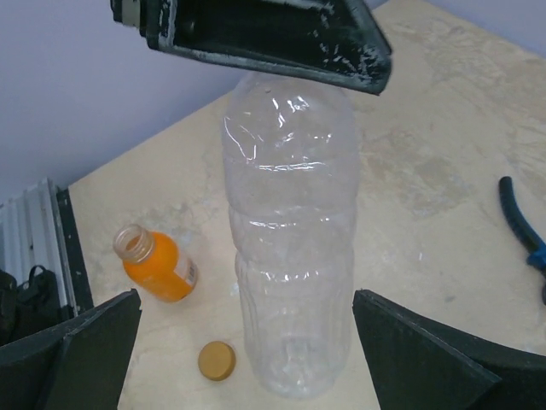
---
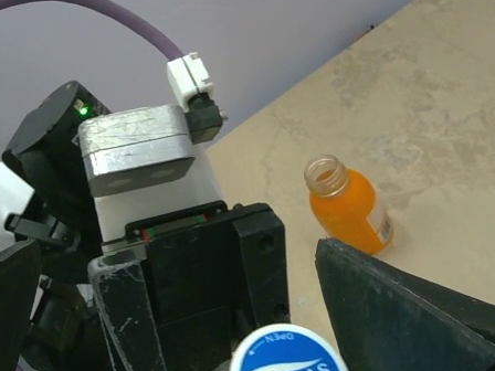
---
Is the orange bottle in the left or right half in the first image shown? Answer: left
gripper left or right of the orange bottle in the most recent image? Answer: left
